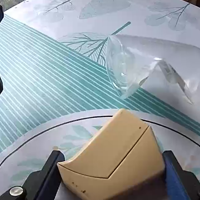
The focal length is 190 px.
| the beige folded carton at x=115, y=158 est. width | 3.7 cm |
| camera range to the beige folded carton at x=115, y=158 | 10.0 cm |
